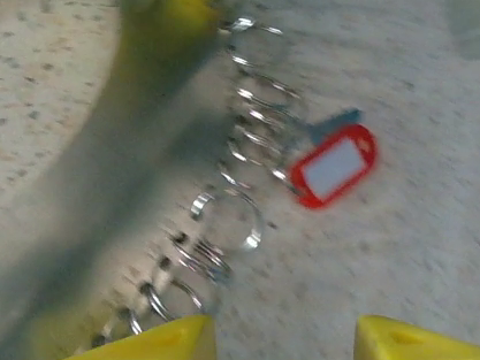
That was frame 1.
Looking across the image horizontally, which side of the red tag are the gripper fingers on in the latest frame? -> Left
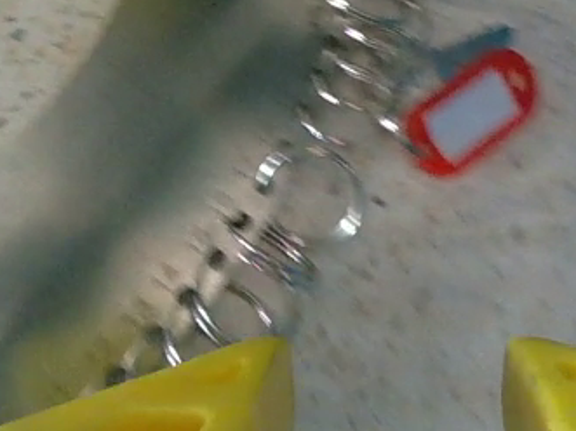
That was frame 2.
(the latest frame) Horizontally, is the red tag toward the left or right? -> Right
